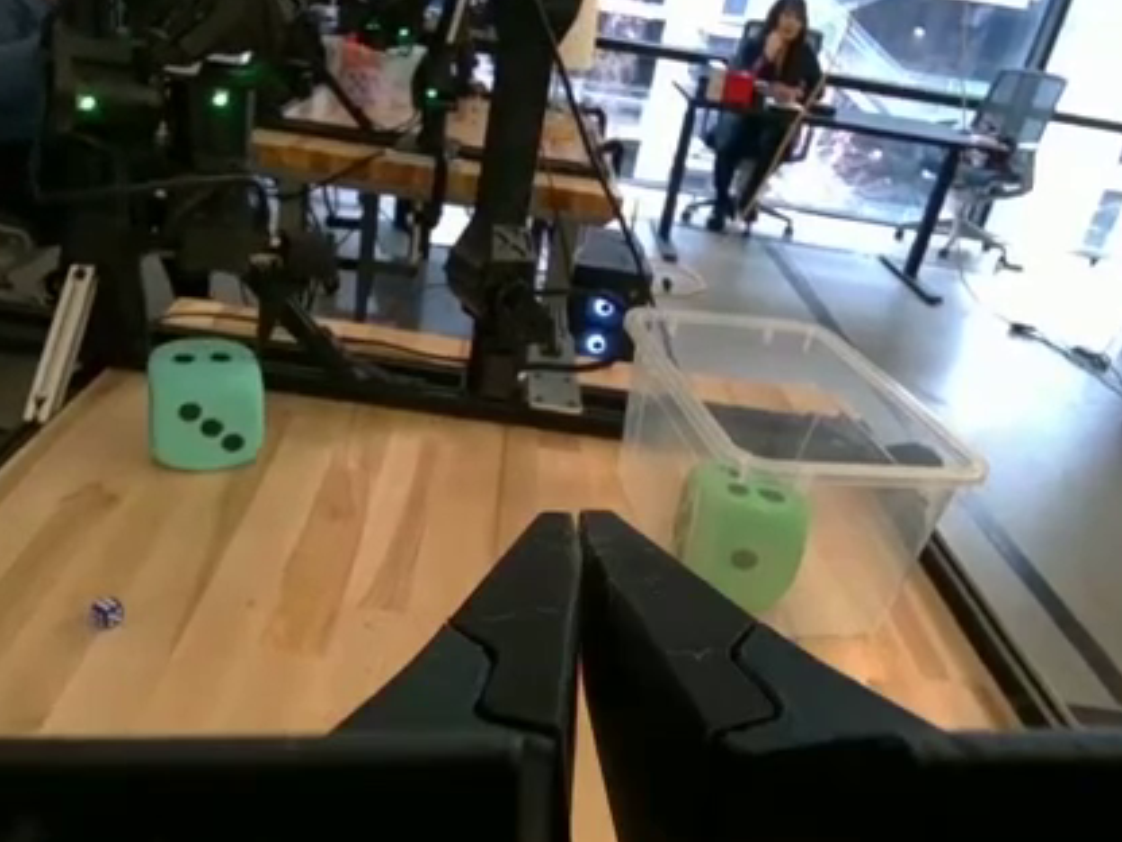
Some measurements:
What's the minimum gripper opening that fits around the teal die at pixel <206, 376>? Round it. Best guess: 8 cm.
